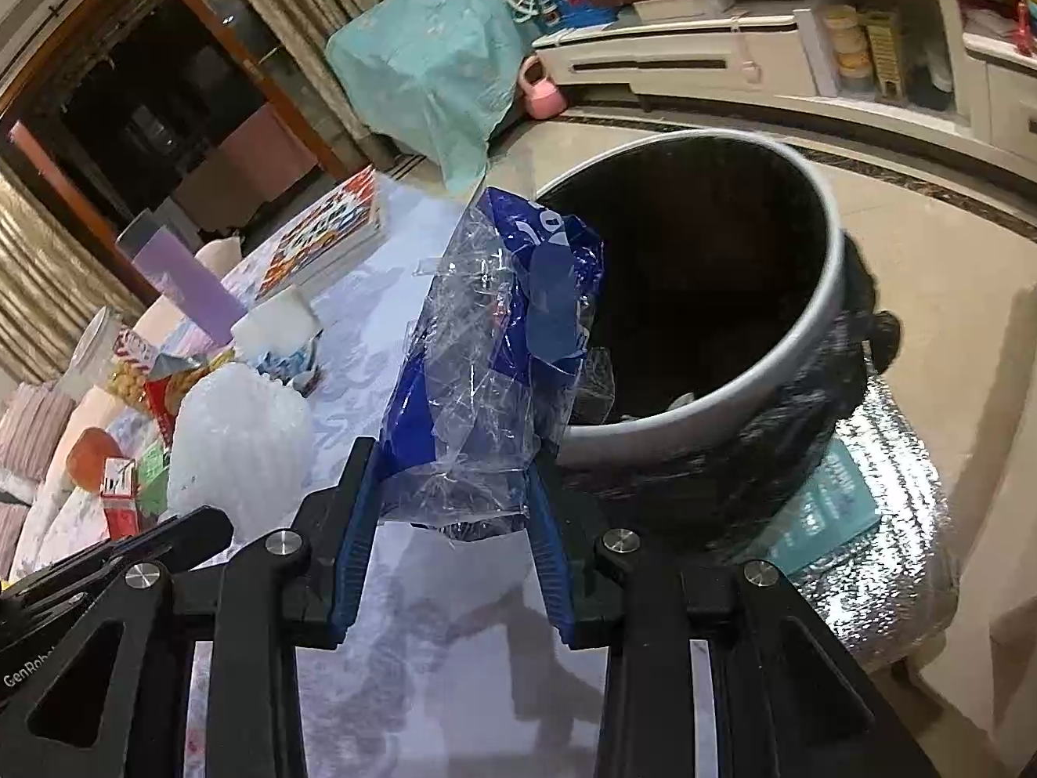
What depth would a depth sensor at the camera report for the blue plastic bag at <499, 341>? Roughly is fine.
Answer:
118 millimeters
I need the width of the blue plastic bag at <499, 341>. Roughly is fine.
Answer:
43 millimeters
